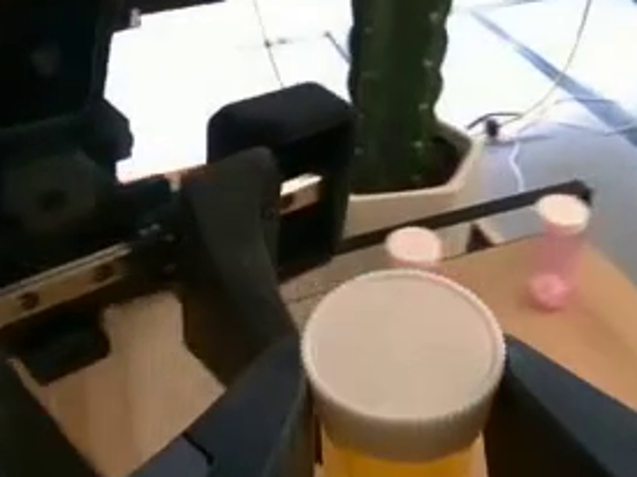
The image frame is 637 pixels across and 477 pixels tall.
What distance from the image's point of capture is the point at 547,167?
2290 mm

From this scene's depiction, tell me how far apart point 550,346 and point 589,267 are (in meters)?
0.072

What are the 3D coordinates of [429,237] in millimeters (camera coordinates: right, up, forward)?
(55, 1, 369)

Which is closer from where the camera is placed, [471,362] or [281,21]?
[471,362]

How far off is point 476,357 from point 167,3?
890mm

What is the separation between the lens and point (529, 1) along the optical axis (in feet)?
10.665

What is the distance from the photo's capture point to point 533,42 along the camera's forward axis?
294.9 centimetres

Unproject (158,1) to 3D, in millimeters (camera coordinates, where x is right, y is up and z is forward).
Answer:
(-190, 284, 900)

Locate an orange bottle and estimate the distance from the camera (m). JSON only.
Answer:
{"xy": [397, 443], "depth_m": 0.090}

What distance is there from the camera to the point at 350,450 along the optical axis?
0.309 ft

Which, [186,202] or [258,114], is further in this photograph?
[258,114]

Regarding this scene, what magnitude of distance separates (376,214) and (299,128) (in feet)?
1.016

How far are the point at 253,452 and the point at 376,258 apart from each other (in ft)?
1.219

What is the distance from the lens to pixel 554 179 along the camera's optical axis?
7.331 ft

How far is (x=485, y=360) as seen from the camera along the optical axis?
9.3 centimetres

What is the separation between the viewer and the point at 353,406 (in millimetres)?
88

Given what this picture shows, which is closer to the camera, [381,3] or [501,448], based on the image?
[501,448]

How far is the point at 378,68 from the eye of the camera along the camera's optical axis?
0.503m
